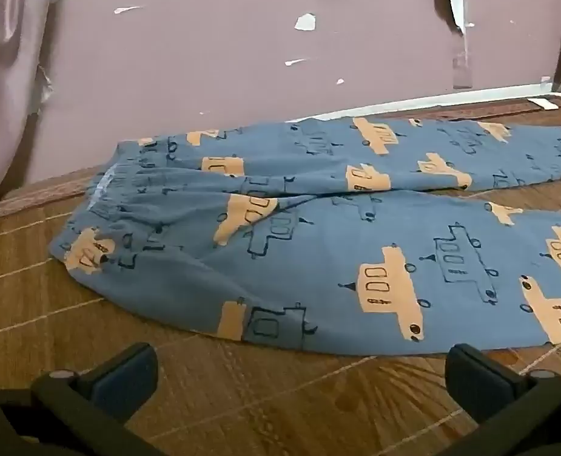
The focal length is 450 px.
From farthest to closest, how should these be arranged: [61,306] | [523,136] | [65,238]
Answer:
[523,136] > [65,238] > [61,306]

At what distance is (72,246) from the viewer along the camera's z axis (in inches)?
12.84

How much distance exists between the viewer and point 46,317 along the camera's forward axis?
0.927 ft

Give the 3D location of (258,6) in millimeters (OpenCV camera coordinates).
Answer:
(-28, -263, 487)

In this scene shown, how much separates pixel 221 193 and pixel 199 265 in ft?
0.302

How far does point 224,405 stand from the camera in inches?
9.11

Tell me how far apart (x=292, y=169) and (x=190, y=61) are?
0.619 ft

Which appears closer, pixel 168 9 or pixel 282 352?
pixel 282 352

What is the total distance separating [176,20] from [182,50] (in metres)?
0.035

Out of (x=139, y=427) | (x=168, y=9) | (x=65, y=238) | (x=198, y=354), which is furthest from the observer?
(x=168, y=9)

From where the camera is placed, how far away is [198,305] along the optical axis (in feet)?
0.921

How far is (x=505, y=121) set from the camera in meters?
0.594

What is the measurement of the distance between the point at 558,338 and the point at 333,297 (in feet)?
0.532

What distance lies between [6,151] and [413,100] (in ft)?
1.830

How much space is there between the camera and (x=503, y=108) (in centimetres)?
64.0

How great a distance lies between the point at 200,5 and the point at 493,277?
412 mm

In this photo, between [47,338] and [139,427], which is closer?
[139,427]

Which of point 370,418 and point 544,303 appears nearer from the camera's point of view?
point 370,418

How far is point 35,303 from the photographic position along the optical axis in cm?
29.3

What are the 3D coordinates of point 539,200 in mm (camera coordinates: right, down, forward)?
(273, -31, 419)

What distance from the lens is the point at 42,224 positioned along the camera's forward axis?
376 millimetres

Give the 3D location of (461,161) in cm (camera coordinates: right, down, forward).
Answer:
(20.5, -7.6, 48.0)

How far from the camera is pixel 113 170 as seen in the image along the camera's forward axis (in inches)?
16.95
